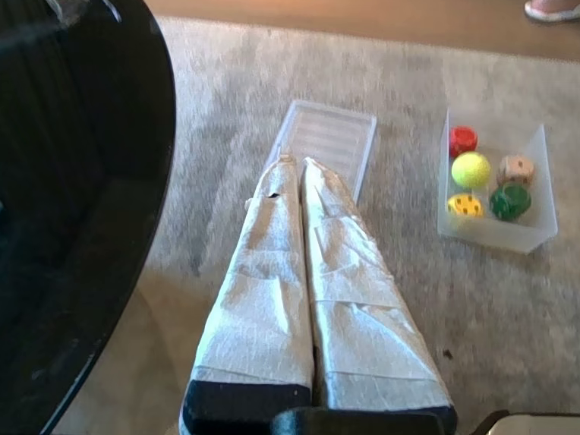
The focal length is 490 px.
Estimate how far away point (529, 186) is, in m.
0.907
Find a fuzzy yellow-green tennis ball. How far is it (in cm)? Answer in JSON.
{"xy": [471, 166], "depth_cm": 89.7}
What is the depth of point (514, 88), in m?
1.121
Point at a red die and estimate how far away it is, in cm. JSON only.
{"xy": [461, 133], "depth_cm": 95.5}
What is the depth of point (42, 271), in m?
0.338
